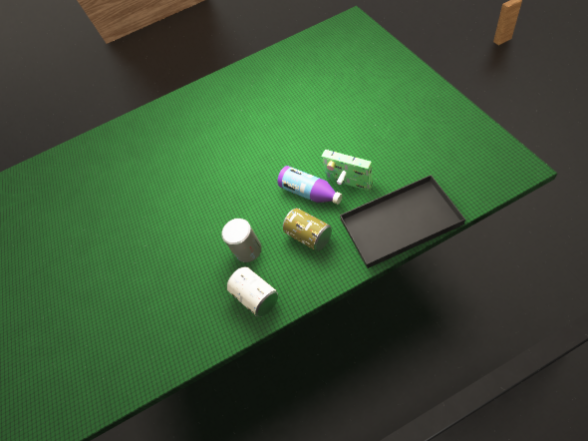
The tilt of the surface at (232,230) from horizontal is 0°.
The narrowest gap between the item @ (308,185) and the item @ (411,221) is 3.4 centimeters.
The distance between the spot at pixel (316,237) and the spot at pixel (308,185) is 16.9 centimeters.
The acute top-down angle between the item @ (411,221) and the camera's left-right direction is 21°.
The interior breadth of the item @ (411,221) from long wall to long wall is 15.4 centimeters.
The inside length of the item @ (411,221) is 26.6 centimeters.
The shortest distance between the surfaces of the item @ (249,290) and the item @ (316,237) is 13.1 centimeters.
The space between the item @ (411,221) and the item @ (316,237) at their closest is 3.7 centimeters.
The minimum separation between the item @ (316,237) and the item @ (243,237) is 7.0 centimeters.
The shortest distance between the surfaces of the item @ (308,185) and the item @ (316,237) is 4.8 centimeters.
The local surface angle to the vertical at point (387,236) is 90°.
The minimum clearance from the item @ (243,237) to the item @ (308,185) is 16.3 centimeters.
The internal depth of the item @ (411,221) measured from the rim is 2.4 centimeters.
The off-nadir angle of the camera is 34°.
